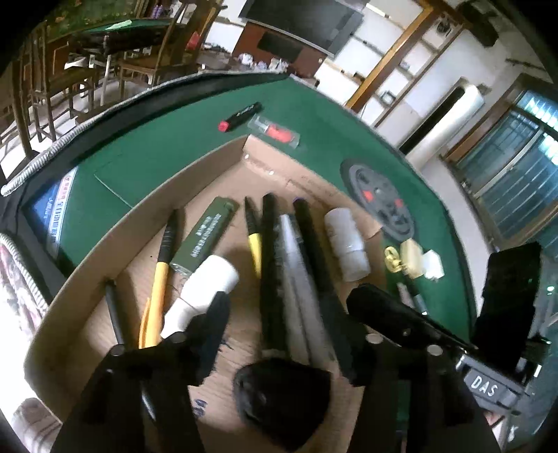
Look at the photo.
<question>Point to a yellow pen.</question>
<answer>(160, 275)</answer>
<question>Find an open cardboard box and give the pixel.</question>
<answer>(212, 156)</answer>
